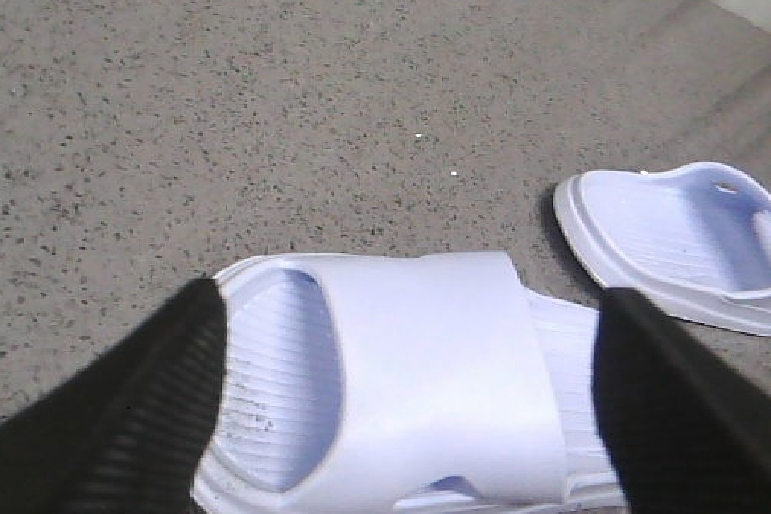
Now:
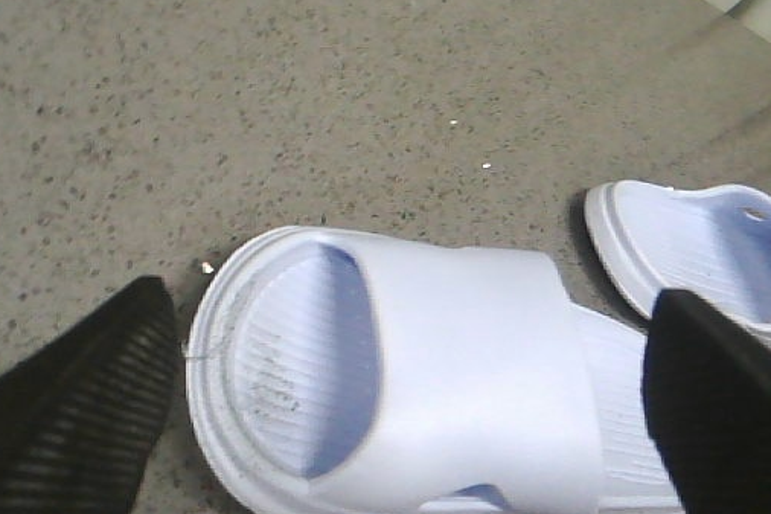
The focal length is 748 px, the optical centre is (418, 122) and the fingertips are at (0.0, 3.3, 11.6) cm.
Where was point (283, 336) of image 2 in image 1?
[252, 361]
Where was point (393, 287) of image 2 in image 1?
[354, 302]
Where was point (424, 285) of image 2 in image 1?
[384, 296]
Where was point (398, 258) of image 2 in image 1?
[359, 274]
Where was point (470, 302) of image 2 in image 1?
[429, 307]
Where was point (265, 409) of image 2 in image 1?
[238, 432]
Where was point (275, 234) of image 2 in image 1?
[239, 265]
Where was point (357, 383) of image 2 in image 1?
[329, 397]
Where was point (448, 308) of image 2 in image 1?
[408, 315]
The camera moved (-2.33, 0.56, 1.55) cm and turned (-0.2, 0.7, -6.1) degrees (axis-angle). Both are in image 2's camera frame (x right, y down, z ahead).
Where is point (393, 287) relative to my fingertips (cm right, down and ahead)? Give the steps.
Same point in image 1: (354, 302)
Lens distortion: small
Corrected for the turn = (354, 302) rotated by (0.2, -0.7, 6.1) degrees = (326, 291)
Shift in x = 326 - 393 = -67 px
Pixels from centre = 326 - 418 = -92 px
Depth = (focal length * move right - pixels from centre * move ahead) / shift = (748 * (-2.33) - (-92) * 1.55) / (-67) = (-1742.84 - (-142.6)) / (-67) = -1600.24 / (-67) = 23.9 cm
Right of the camera = (x - centre x) * depth / focal length = (393 - 418) * 23.9 / 748 = -0.8 cm
Down from the camera = (y - centre y) * depth / focal length = (287 - 122) * 23.9 / 748 = 5.3 cm
Offset = (right, down, depth) - fingertips = (-0.8, 5.3, 23.9) - (0.0, 3.3, 11.6) = (-0.8, 2.0, 12.3) cm
Would the fingertips close on that exact spot? no
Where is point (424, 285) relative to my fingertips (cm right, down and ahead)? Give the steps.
Same point in image 1: (384, 296)
Lens distortion: small
Corrected for the turn = (384, 296) rotated by (0.2, -0.7, 6.1) degrees = (357, 288)
Shift in x = 357 - 424 = -67 px
Pixels from centre = 357 - 418 = -61 px
Depth = (focal length * move right - pixels from centre * move ahead) / shift = (748 * (-2.33) - (-61) * 1.55) / (-67) = (-1742.84 - (-94.55)) / (-67) = -1648.29 / (-67) = 24.6 cm
Right of the camera = (x - centre x) * depth / focal length = (424 - 418) * 24.6 / 748 = 0.2 cm
Down from the camera = (y - centre y) * depth / focal length = (285 - 122) * 24.6 / 748 = 5.4 cm
Offset = (right, down, depth) - fingertips = (0.2, 5.4, 24.6) - (0.0, 3.3, 11.6) = (0.2, 2.1, 13.0) cm
Would the fingertips close on that exact spot? no
